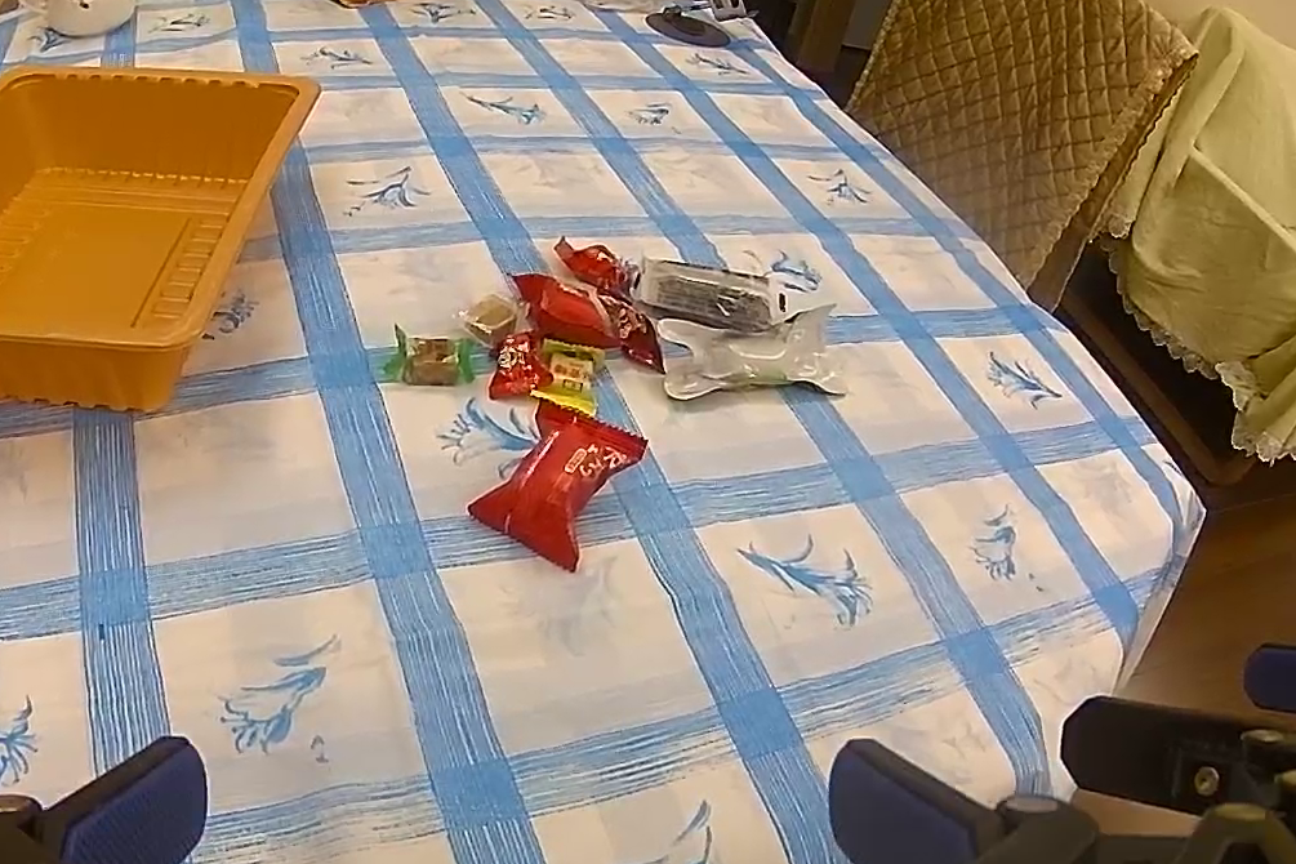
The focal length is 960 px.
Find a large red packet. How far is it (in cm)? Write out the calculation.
Position in the image: (560, 473)
Opposite edges: (520, 542), (593, 417)
Apparent size = sqrt((593 - 520)^2 + (542 - 417)^2) = 145 px
Actual size: about 6.3 cm
Depth = focal length * actual size / apparent size = 960 * 6.3 / 145 = 41.7 cm
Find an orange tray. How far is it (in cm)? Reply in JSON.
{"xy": [52, 253], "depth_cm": 48.6}
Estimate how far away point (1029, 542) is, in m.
0.453
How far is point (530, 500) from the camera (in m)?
0.391
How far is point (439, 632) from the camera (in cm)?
36.5
